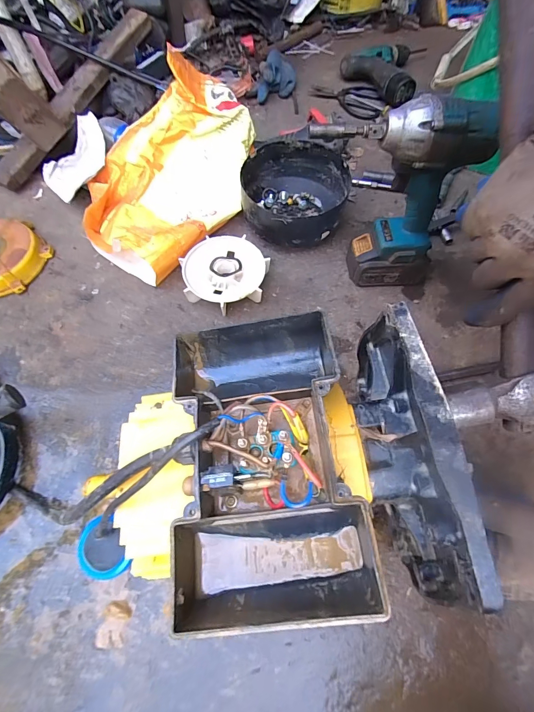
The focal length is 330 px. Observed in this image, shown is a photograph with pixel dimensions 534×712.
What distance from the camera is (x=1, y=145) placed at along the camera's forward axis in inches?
24.87

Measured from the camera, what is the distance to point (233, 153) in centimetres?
57.6

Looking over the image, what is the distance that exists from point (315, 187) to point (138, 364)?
1.470ft

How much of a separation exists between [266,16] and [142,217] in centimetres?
74.1

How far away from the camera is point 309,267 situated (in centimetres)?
56.0

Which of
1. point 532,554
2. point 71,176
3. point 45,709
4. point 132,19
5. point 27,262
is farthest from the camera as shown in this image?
point 132,19

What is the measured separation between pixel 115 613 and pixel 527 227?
506 mm

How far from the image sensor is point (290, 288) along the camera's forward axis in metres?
0.54

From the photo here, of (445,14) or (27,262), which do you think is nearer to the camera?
(27,262)

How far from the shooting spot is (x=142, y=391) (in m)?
0.46

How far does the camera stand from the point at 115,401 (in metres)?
0.46

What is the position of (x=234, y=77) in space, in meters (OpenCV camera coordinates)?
(-0.076, -0.665, 0.792)

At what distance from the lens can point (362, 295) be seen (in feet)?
1.75

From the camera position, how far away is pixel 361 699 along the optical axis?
0.33 m

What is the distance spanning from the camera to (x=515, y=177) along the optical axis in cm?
22.7

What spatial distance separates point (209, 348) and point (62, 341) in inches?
12.73

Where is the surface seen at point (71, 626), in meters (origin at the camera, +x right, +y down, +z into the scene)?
(-0.206, 0.286, 0.353)

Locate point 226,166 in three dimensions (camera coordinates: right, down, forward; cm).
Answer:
(-7.0, -33.2, 58.2)

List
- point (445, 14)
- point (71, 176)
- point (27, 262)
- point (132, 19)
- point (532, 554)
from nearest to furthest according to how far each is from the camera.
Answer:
point (532, 554)
point (27, 262)
point (71, 176)
point (132, 19)
point (445, 14)

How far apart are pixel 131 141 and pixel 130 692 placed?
2.496ft

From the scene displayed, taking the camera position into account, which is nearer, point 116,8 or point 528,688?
point 528,688

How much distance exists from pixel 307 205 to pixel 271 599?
590 mm

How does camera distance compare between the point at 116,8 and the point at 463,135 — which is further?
the point at 116,8
